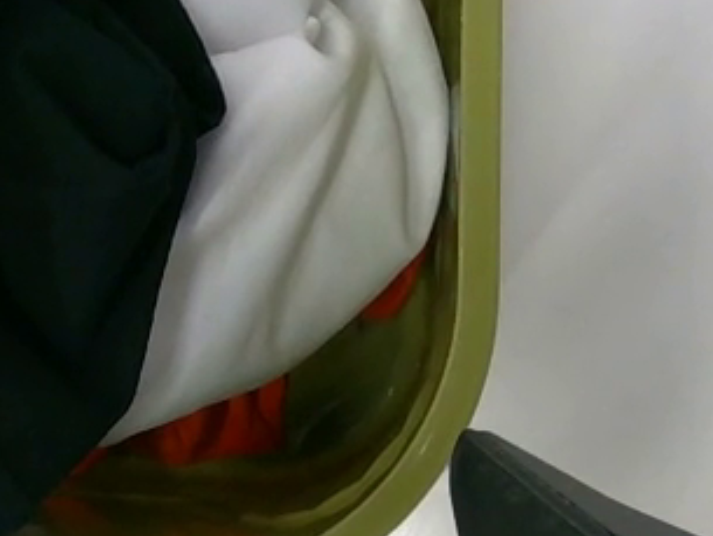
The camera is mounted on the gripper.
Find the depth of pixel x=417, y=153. The depth is 268 mm.
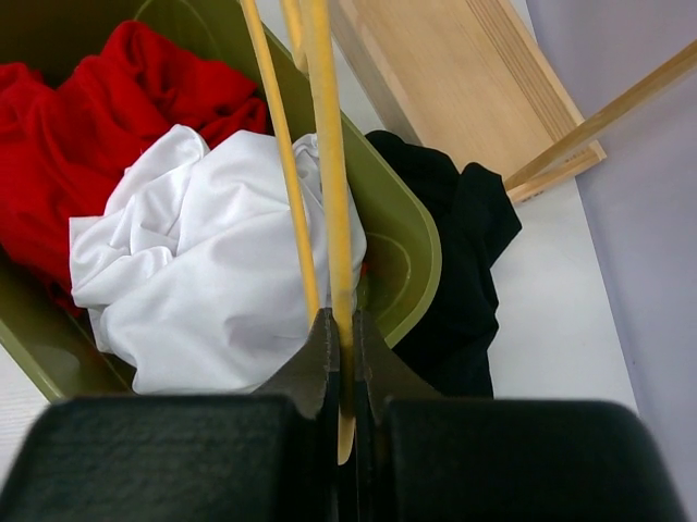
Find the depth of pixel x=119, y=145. The depth is 299 mm.
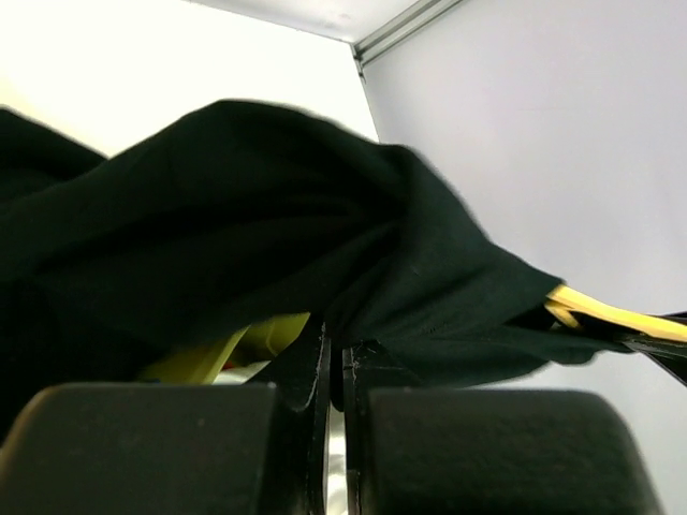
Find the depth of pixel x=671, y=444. The depth is 578 mm.
